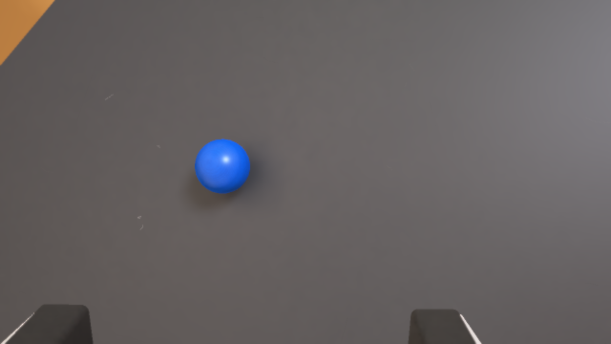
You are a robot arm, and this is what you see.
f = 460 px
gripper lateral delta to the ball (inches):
1.0 left
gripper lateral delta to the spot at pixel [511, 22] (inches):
4.2 right
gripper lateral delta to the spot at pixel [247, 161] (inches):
0.6 left
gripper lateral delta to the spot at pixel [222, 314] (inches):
1.1 left
